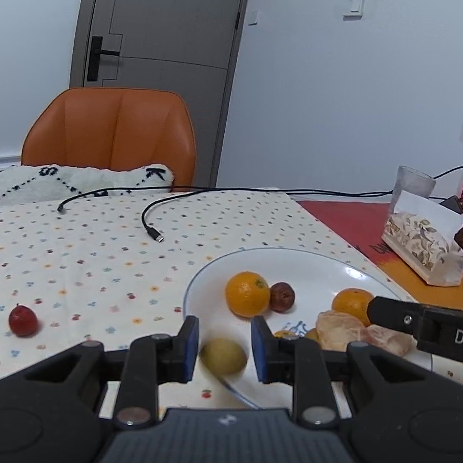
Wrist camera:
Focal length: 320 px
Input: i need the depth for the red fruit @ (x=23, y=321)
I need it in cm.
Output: Looks like 20.4 centimetres.
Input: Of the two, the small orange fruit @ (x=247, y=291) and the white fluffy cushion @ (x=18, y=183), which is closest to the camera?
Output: It looks like the small orange fruit is nearer.
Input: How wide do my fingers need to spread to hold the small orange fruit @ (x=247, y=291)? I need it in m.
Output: That'd be about 0.037 metres.
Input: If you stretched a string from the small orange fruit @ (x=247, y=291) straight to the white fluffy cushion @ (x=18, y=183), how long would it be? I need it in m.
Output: 0.675 metres or so.
